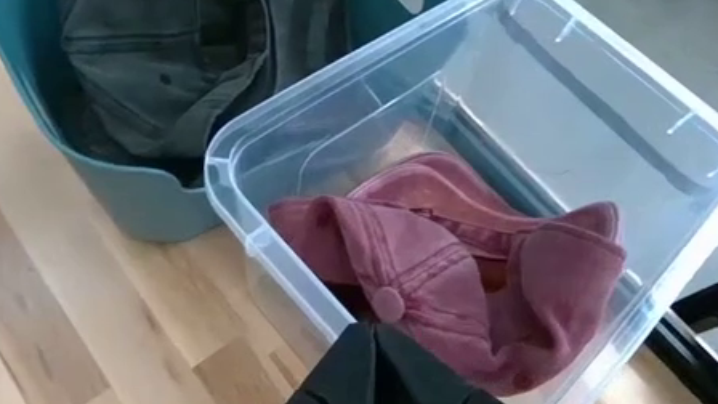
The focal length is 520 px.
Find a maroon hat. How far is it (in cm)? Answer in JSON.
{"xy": [435, 276], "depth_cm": 24.9}
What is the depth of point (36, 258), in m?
0.34
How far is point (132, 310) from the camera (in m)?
0.34
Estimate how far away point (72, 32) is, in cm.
34.7
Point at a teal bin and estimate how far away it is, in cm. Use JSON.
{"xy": [161, 212], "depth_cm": 31.1}
